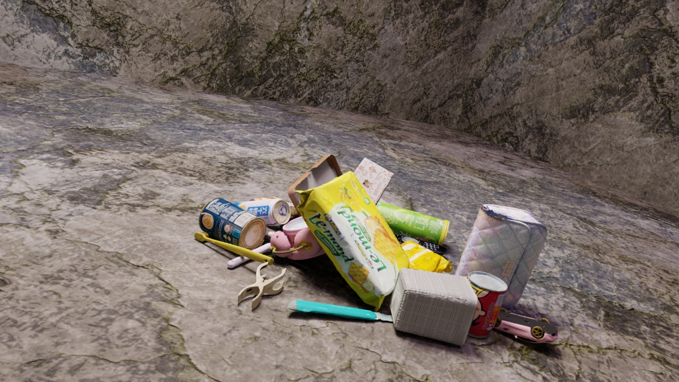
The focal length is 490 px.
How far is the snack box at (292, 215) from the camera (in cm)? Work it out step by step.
Edges: (257, 197), (271, 235)
Real size: about 8.8 cm
Size in the image = sqrt((271 - 257)^2 + (235 - 197)^2) = 40 px
Distance from the camera = focal length * real size / size in the image = 490 * 8.8 / 40 = 107.8 cm
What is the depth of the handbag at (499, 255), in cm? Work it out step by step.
Edges: (541, 222), (502, 306)
Real size: about 17.2 cm
Size in the image = sqrt((541 - 502)^2 + (306 - 222)^2) = 93 px
Distance from the camera = focal length * real size / size in the image = 490 * 17.2 / 93 = 90.6 cm
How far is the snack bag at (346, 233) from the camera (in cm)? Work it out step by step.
Edges: (299, 191), (378, 310)
Real size: about 25.8 cm
Size in the image = sqrt((378 - 299)^2 + (310 - 191)^2) = 143 px
Distance from the camera = focal length * real size / size in the image = 490 * 25.8 / 143 = 88.4 cm
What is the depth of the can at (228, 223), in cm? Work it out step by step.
Edges: (202, 210), (263, 241)
Real size: about 13.2 cm
Size in the image = sqrt((263 - 202)^2 + (241 - 210)^2) = 68 px
Distance from the camera = focal length * real size / size in the image = 490 * 13.2 / 68 = 95.1 cm
